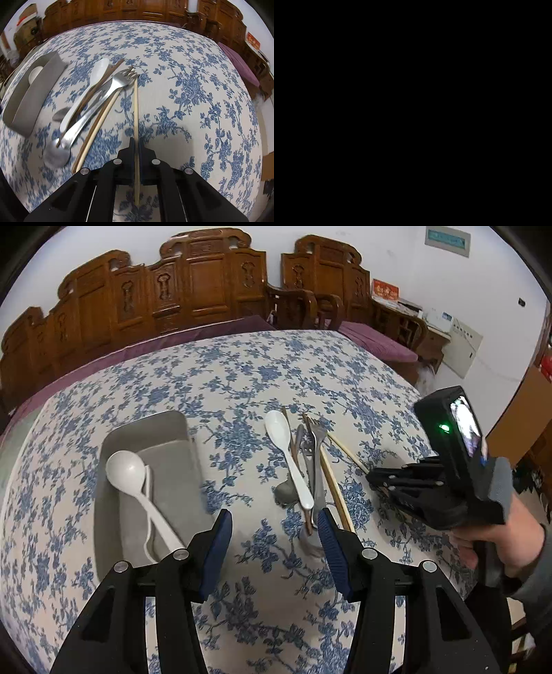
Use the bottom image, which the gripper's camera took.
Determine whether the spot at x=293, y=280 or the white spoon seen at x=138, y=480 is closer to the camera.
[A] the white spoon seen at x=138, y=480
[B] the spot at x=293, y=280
[A] the white spoon seen at x=138, y=480
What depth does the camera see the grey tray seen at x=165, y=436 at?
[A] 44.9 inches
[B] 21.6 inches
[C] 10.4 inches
[C] 10.4 inches
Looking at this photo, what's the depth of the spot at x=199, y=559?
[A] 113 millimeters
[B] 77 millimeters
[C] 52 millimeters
[B] 77 millimeters
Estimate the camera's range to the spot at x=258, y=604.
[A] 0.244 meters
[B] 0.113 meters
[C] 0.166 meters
[C] 0.166 meters
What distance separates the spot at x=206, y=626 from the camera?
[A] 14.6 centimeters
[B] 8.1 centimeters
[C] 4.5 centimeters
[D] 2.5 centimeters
[A] 14.6 centimeters
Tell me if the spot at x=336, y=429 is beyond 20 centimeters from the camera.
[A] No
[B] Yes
[B] Yes
